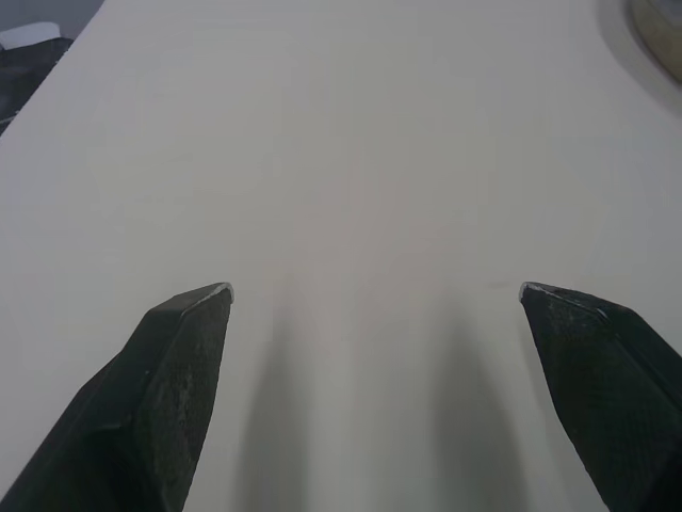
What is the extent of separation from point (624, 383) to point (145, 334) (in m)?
0.08

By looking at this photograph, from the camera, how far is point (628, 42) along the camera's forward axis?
0.678 feet

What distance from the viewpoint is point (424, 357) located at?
12.3 cm

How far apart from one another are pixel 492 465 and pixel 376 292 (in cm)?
5.8

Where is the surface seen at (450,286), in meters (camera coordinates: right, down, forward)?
(0.033, 0.010, 0.135)

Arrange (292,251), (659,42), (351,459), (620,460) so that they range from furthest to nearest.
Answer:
(659,42)
(292,251)
(351,459)
(620,460)

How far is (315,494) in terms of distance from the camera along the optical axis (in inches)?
4.13

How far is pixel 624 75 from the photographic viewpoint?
0.19 metres

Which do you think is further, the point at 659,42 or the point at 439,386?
the point at 659,42

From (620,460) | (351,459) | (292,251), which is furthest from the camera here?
(292,251)

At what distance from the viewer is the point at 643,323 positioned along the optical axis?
0.230ft

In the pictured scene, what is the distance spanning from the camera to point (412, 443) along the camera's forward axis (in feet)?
0.36

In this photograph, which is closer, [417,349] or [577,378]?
[577,378]

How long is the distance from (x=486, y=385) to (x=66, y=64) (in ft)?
0.94

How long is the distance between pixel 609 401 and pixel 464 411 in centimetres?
5.0

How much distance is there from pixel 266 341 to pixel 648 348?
9.7 centimetres

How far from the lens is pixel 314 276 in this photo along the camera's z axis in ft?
0.47

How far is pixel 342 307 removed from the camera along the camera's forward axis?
0.14 meters

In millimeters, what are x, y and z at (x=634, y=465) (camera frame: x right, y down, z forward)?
(44, 32, 63)

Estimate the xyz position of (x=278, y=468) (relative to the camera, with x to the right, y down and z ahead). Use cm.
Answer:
(-1.8, 5.5, 10.9)

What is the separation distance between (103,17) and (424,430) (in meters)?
0.33

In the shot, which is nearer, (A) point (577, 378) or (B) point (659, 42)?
(A) point (577, 378)

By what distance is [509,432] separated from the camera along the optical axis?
0.11 metres
